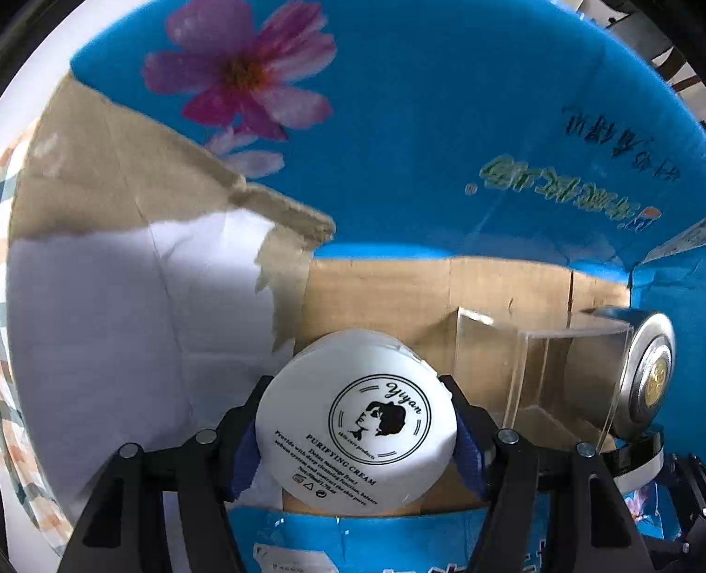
Kindly provide the distance between the spot at pixel (x=456, y=244) and the white cream jar near (x=357, y=420). [cm] Round it.
=> 9 cm
Pick the farther one: the blue cardboard box near (x=446, y=103) or the white cream jar near (x=357, y=420).
=> the white cream jar
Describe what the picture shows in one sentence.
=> A black gripper holds a round white jar of purifying cream over an open blue cardboard box, which also contains a clear plastic container and a silvery cylindrical object.
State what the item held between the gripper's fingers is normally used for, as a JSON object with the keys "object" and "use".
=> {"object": "white jar of purifying cream", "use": "holding cream that is applied to the skin to cleanse and care for it"}
Quick one: depth of the spot at pixel (x=528, y=462) (cm)? Round it.
=> 6 cm
